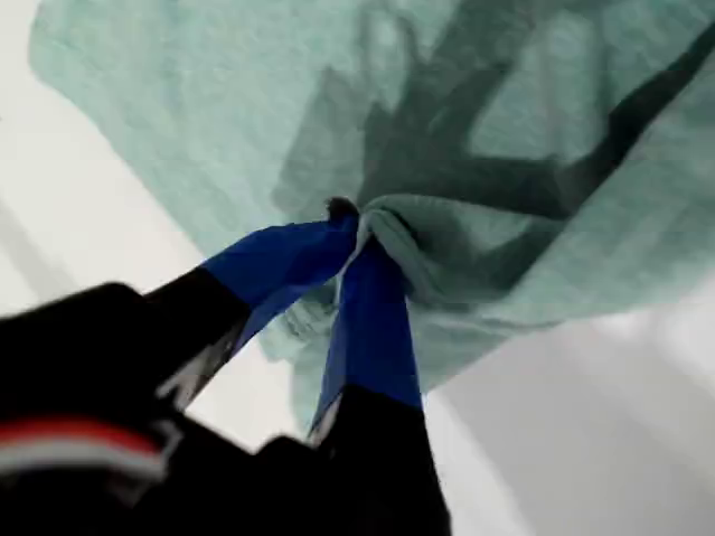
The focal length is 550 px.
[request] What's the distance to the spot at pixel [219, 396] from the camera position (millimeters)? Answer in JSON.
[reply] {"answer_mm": 261}
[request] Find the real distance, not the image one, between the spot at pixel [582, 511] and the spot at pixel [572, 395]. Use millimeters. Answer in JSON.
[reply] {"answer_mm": 41}
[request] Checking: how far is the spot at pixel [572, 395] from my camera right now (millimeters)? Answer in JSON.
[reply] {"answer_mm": 161}
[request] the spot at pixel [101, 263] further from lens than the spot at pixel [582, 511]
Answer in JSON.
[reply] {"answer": true}
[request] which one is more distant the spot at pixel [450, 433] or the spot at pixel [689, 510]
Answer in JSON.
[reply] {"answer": "spot at pixel [450, 433]"}
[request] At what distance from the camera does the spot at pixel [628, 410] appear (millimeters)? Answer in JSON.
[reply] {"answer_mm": 154}
